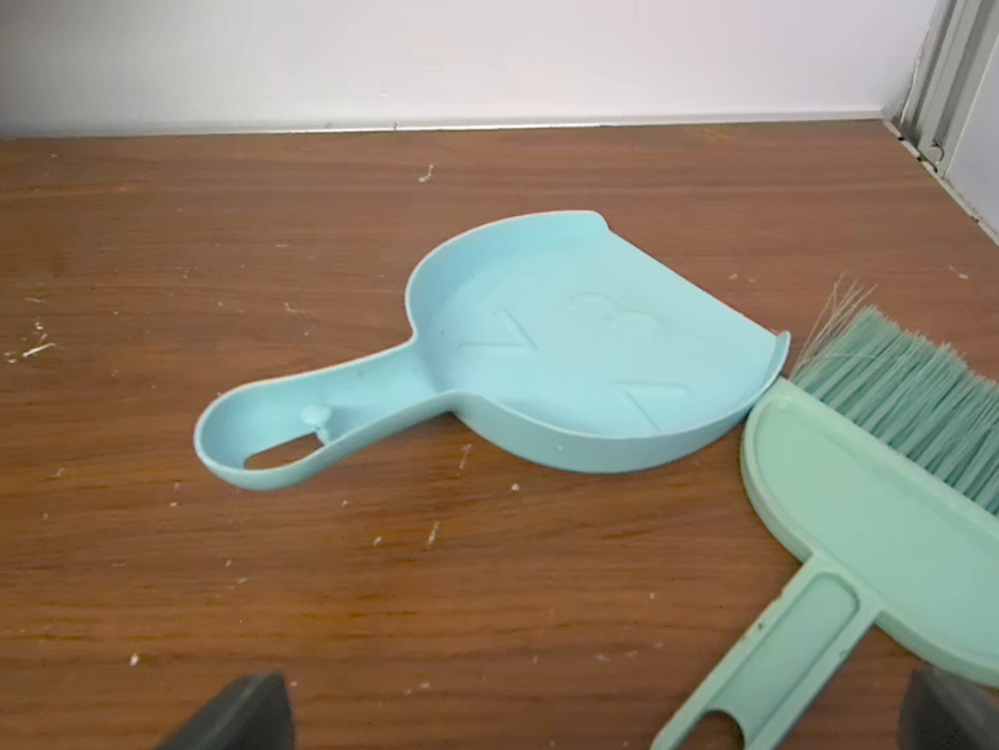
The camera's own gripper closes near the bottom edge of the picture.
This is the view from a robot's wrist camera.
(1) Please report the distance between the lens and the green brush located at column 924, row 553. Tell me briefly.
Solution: I'd estimate 20.5 cm.
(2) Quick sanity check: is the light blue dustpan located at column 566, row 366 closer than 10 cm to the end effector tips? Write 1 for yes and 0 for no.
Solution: 0
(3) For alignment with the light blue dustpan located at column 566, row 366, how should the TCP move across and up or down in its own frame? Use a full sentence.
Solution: Move the gripper 0.3 cm to the left and 4.0 cm down.
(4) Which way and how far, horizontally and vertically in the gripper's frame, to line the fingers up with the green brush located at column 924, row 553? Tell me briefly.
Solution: Go 10.7 cm to the right and 5.9 cm down.
